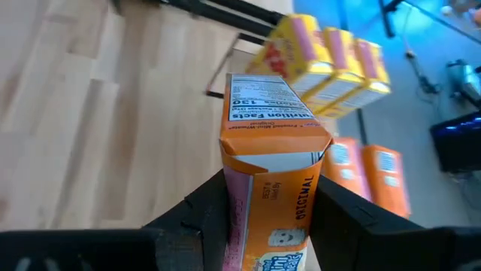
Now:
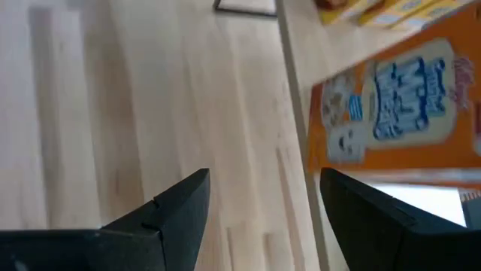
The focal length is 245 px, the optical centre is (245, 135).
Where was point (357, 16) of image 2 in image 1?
hidden
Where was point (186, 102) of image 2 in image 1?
[172, 150]
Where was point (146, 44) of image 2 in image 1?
[155, 109]
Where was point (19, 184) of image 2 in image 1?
[49, 183]
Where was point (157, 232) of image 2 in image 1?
on the gripper
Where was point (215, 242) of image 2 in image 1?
hidden
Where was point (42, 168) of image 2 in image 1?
[66, 175]
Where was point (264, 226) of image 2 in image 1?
hidden
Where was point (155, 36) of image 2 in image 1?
[162, 105]
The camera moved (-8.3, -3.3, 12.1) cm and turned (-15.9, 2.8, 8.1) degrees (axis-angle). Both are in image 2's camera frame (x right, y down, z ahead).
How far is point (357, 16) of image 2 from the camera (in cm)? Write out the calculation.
In image 1: hidden, so can't triangulate
Depth by eye ≈ 22.8 cm
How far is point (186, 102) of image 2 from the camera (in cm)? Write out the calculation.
In image 1: (172, 150)
Lens distortion: small
Without the rotation = (172, 150) rotated by (15.9, -2.8, -8.1) degrees = (155, 93)
Disparity in x = 155 - 186 = -31 px
Pixels from centre = 155 - 245 = -90 px
Depth = (focal length * move right - pixels from centre * move ahead) / disparity = (245 * (-8.3) - (-90) * 12.1) / (-31) = (-2033.5 - (-1089)) / (-31) = -944.5 / (-31) = 30.5 cm
